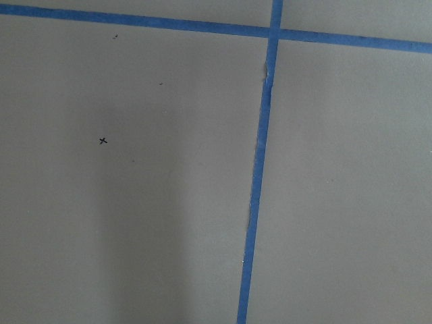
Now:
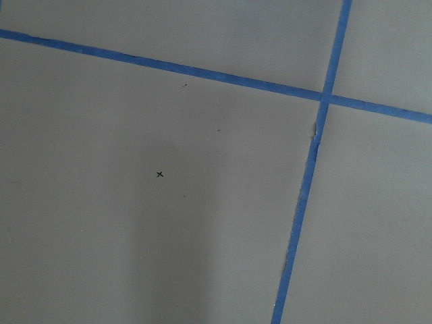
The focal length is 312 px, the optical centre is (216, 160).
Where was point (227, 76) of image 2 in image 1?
[161, 21]
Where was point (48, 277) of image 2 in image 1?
[3, 264]
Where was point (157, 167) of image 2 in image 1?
[99, 132]
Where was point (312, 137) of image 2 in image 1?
[263, 79]
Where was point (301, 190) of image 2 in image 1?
[258, 138]
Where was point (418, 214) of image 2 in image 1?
[383, 149]
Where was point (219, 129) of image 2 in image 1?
[160, 83]
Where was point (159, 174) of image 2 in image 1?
[102, 140]
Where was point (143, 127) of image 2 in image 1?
[76, 91]
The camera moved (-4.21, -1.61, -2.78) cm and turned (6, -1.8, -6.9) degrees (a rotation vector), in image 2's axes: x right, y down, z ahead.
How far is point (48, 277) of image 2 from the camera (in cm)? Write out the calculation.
Same point in image 1: (3, 264)
Lens distortion: small
Corrected for the turn = (3, 264) rotated by (-6, 1.8, 6.9) degrees = (-3, 272)
Disparity in x = -3 - 48 = -51 px
Pixels from centre = -3 - 216 = -219 px
Depth = (focal length × move right - pixels from centre × move ahead) / disparity = (312 × (-4.21) - (-219) × (-2.78)) / (-51) = (-1313.52 - 608.82) / (-51) = -1922.34 / (-51) = 37.7 cm
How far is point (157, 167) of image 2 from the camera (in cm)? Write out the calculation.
Same point in image 1: (99, 132)
Lens distortion: small
Corrected for the turn = (99, 132) rotated by (-6, 1.8, 6.9) degrees = (113, 152)
Disparity in x = 113 - 157 = -44 px
Pixels from centre = 113 - 216 = -103 px
Depth = (focal length × move right - pixels from centre × move ahead) / disparity = (312 × (-4.21) - (-103) × (-2.78)) / (-44) = (-1313.52 - 286.34) / (-44) = -1599.86 / (-44) = 36.4 cm
